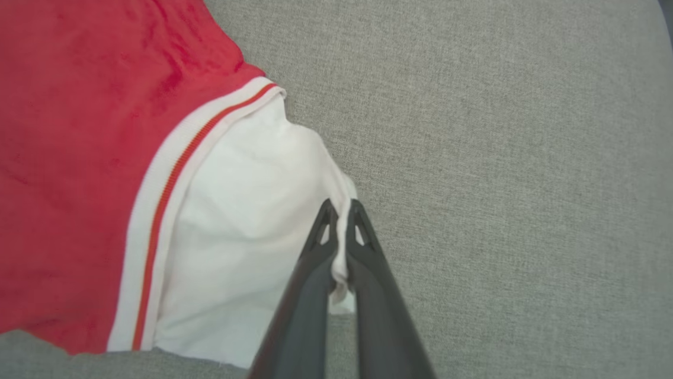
Point (280, 118) has a depth from the camera of 149 mm.
Along the camera's viewing axis, point (182, 233) is 135 mm out.
The camera is separated from point (67, 210) by 128 mm.
Of the two, point (321, 7) and point (48, 130), the farther is point (321, 7).
From where the picture was taken, point (561, 220) is about 173 mm away.
Point (446, 356) is at a depth of 152 mm.
The estimated distance from point (321, 7) to point (561, 220) is 190 mm.
